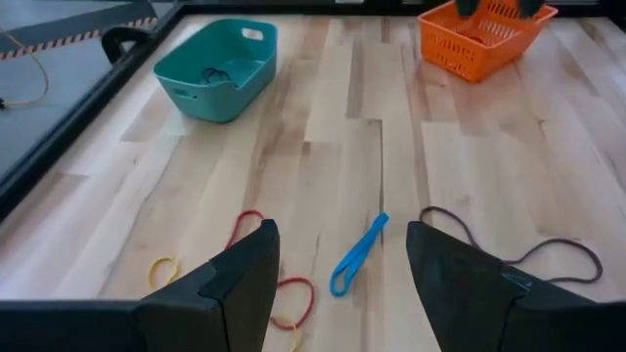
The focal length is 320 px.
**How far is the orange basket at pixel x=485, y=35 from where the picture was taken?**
Around 480 millimeters.

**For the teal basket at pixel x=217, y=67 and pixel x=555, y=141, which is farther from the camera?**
The teal basket at pixel x=217, y=67 is more distant.

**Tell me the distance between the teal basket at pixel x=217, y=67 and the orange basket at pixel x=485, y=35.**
I get 405 millimeters.

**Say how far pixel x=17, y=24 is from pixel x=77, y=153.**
approx 3378 millimeters

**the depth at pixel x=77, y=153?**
359 millimeters from the camera.

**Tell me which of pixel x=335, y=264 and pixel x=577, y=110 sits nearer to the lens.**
Pixel x=335, y=264 is nearer.

